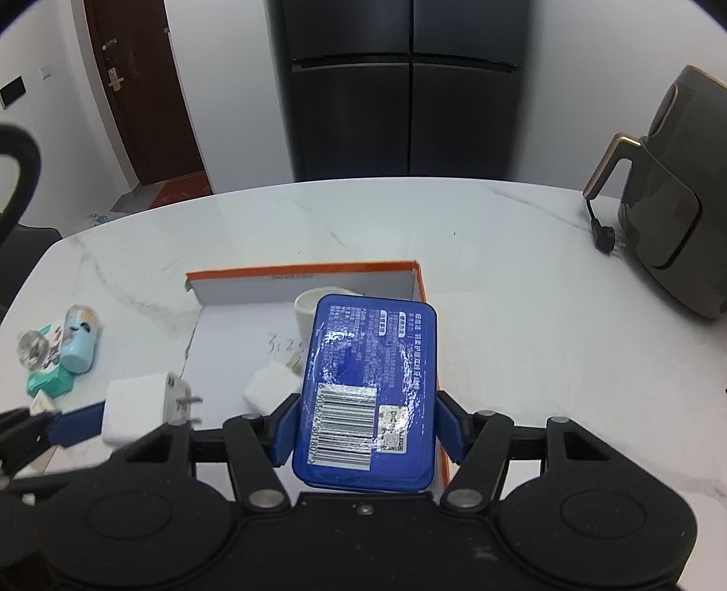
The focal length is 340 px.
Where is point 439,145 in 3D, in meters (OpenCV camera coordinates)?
(0.279, -0.660, 1.149)

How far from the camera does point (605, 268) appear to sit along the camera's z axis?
357 millimetres

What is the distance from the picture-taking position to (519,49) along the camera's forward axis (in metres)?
0.818

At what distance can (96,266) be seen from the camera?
407 millimetres

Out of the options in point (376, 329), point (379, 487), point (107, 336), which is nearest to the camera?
point (379, 487)

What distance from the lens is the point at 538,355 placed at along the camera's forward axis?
11.38 inches

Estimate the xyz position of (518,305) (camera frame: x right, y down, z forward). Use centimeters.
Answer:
(15.8, -1.4, 32.6)

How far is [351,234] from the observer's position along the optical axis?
0.402 metres

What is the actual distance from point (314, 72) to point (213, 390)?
1.092 m

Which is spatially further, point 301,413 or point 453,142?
point 453,142

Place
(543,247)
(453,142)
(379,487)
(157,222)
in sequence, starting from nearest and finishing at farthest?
1. (379,487)
2. (543,247)
3. (157,222)
4. (453,142)

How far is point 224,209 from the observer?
457mm

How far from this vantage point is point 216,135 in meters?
1.034

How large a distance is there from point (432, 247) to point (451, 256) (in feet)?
0.083

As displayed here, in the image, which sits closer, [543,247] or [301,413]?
[301,413]

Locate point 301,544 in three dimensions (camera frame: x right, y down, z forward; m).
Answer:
(-0.010, 0.036, 0.045)

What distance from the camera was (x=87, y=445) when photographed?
0.239m

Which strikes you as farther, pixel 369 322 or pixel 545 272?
pixel 545 272

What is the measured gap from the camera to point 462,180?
0.479 m

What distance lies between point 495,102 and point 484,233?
956 millimetres

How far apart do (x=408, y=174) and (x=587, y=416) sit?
120.6 cm

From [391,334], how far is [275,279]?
20.4 cm

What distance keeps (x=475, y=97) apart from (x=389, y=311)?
3.966 ft
